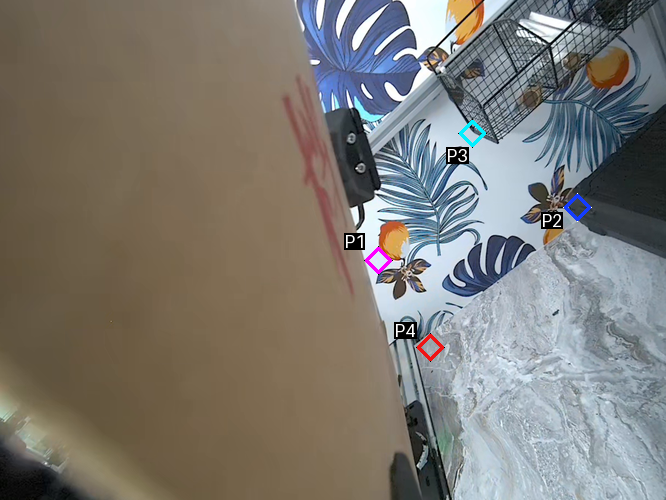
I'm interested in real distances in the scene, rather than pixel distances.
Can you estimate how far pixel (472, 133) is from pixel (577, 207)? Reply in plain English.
Looks like 10 inches.
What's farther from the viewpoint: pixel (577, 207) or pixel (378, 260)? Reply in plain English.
Pixel (378, 260), by depth.
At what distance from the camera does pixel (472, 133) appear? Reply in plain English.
About 28 inches from the camera.
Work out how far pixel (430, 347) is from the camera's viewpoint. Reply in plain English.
Approximately 31 inches.
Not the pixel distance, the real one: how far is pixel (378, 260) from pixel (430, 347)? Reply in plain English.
My estimate is 8 inches.
